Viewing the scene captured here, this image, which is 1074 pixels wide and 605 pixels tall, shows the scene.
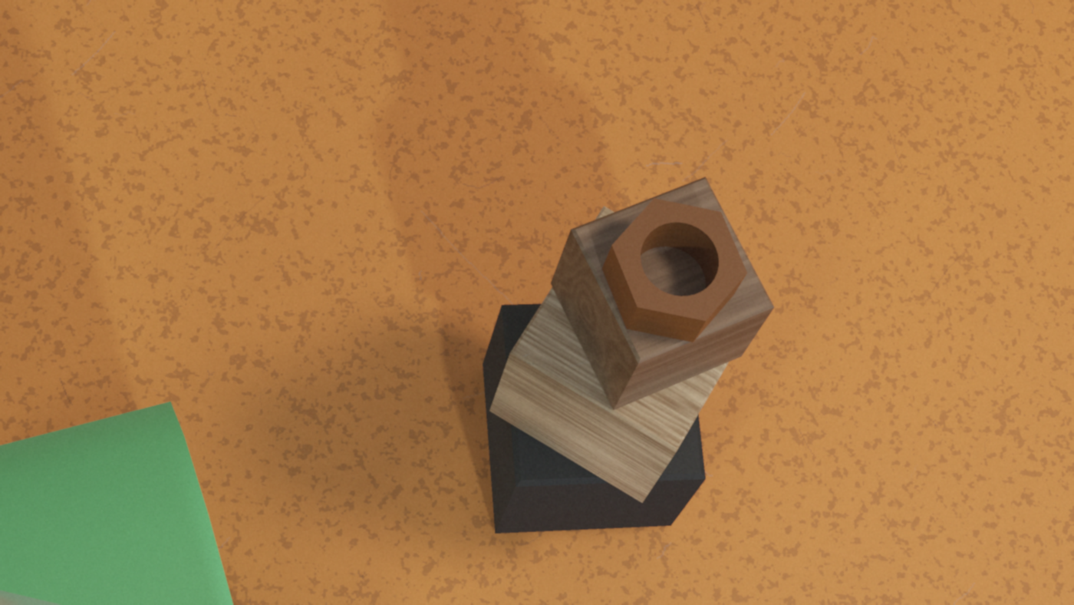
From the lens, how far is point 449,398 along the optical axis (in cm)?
56.7

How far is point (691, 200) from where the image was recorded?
0.457 meters

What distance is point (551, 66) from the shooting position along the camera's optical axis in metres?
0.609

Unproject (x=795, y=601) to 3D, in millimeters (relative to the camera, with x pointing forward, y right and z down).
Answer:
(559, 70, 82)

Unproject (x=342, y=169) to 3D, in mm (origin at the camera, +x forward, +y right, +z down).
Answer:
(588, -56, -38)

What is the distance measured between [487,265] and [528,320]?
60 mm

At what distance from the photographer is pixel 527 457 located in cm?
51.3

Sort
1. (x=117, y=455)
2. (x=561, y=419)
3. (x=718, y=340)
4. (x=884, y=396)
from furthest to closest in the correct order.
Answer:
(x=884, y=396), (x=561, y=419), (x=718, y=340), (x=117, y=455)

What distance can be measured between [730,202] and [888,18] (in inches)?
3.27

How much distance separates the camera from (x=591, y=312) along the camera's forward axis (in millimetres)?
460

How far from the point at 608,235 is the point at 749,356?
0.143 m

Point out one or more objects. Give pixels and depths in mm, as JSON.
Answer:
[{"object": "nut", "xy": [690, 238], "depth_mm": 445}]

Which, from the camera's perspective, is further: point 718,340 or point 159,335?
point 159,335

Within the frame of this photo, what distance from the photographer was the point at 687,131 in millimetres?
607

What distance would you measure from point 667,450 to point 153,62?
0.211m

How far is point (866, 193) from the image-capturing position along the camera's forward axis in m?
0.607

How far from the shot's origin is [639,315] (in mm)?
435

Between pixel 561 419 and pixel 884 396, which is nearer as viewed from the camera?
pixel 561 419
